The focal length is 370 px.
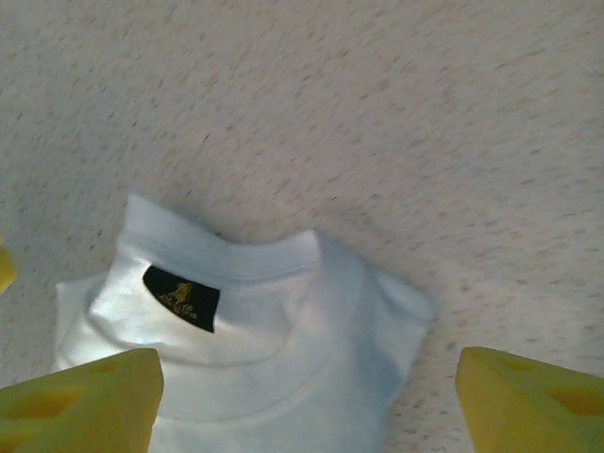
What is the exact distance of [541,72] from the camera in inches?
8.28

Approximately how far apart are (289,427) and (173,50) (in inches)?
10.61

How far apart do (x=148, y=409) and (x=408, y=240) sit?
161 mm

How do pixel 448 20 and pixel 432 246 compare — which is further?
pixel 448 20

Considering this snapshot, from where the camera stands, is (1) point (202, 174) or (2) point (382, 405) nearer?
(2) point (382, 405)

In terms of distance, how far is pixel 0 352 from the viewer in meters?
0.264

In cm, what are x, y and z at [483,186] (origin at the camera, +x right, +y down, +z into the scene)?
(10.1, -2.5, 20.6)

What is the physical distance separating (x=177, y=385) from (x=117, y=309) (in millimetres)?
52

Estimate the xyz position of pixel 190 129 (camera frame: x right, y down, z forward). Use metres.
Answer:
(-0.080, -0.071, 0.260)

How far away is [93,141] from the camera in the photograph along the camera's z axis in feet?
0.917

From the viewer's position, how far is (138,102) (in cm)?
27.6

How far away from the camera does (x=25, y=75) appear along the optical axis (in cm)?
31.0

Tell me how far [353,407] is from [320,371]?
26 millimetres

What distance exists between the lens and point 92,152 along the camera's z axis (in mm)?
277

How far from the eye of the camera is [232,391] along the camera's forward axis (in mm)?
196

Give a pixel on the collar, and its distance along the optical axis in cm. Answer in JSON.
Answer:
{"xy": [284, 349], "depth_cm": 19.5}

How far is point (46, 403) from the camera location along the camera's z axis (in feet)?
0.235

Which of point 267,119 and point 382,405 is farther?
point 267,119
